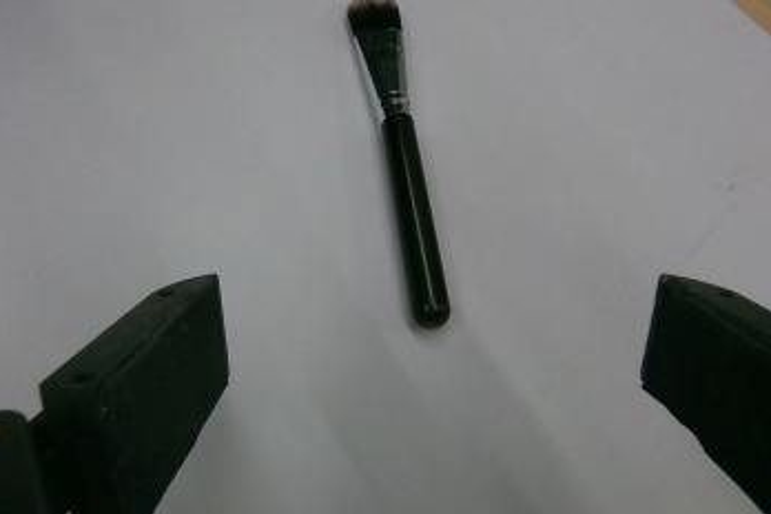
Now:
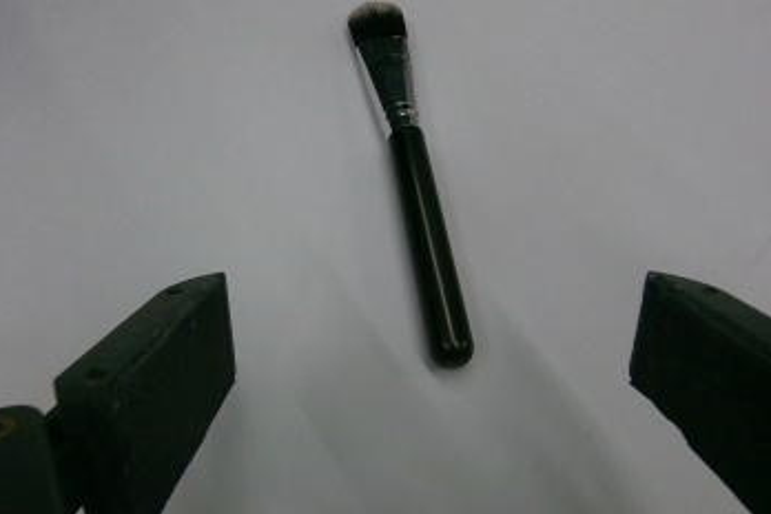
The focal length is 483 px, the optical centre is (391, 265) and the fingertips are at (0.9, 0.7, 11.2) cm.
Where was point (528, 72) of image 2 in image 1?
[510, 69]
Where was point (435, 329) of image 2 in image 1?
[417, 296]
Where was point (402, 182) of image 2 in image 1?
[393, 166]
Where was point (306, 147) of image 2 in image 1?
[306, 128]
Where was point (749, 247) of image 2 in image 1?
[691, 238]
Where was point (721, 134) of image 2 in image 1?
[675, 137]
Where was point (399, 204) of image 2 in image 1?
[390, 186]
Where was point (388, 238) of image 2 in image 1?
[379, 215]
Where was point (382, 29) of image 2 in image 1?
[379, 22]
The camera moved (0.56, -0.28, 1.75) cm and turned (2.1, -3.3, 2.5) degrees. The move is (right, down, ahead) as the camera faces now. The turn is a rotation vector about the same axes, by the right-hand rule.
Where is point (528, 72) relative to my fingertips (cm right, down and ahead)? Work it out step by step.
In image 1: (510, 69)
Lens distortion: small
Without the rotation = (510, 69) rotated by (-2.1, 3.3, -2.5) degrees = (530, 81)
Disparity in y = 81 − 72 = 9 px, too small to triangulate
Depth ≈ 18.2 cm
Right of the camera = (x − centre x) × depth / focal length = (528 − 391) × 18.2 / 483 = 5.2 cm
Down from the camera = (y − centre y) × depth / focal length = (72 − 265) × 18.2 / 483 = -7.3 cm
Offset = (right, down, depth) − fingertips = (5.2, -7.3, 18.2) − (0.9, 0.7, 11.2) = (4.3, -8.0, 7.0) cm
If I closed now, would that point be between the fingertips? no
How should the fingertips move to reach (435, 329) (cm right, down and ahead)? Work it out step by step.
In image 1: (417, 296)
Lens distortion: small
Without the rotation = (417, 296) rotated by (-2.1, 3.3, -2.5) degrees = (447, 312)
Disparity in y = 312 − 329 = -17 px
Pixels from centre = 312 − 265 = 47 px
Depth = (focal length × move down − pixels from centre × move ahead) / disparity = (483 × (-0.28) − 47 × 1.75) / (-17) = (-135.24 − 82.25) / (-17) = -217.49 / (-17) = 12.8 cm
Right of the camera = (x − centre x) × depth / focal length = (435 − 391) × 12.8 / 483 = 1.2 cm
Down from the camera = (y − centre y) × depth / focal length = (329 − 265) × 12.8 / 483 = 1.7 cm
Offset = (right, down, depth) − fingertips = (1.2, 1.7, 12.8) − (0.9, 0.7, 11.2) = (0.3, 1.0, 1.6) cm
If I closed now, would that point be between the fingertips? maybe
